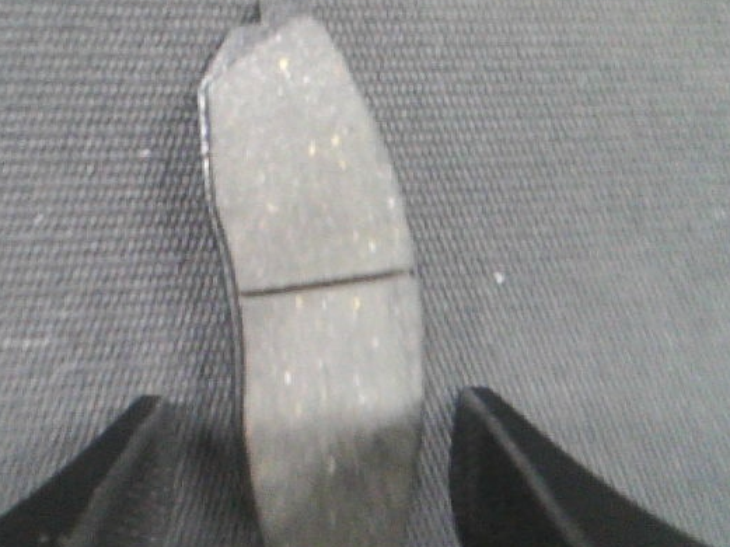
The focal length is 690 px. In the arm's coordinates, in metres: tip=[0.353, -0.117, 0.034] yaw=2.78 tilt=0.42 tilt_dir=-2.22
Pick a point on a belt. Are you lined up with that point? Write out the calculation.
Belt: at (611, 170)
Spot straight below the gripper: (300, 416)
Gap right in the image ≈ 0.074 m
Gap up in the image ≈ 0.055 m
Image right, in the arm's axes = (cos(yaw), sin(yaw)) = (cos(2.78), sin(2.78)) = (-0.935, 0.354)
Image up, in the arm's axes = (-sin(yaw), cos(yaw)) = (-0.354, -0.935)
Move = gap right · image right + gap up · image up = 0.074 · (-0.935, 0.354) + 0.055 · (-0.354, -0.935) = (-0.089, -0.025) m
Target = tip + move = (0.353, -0.117) + (-0.089, -0.025) = (0.264, -0.142) m
Length of the move = √((-0.089)² + (-0.025)²) = 0.092 m
Lined up (within 0.02 m)? 0.092 ≥ 0.02, so no
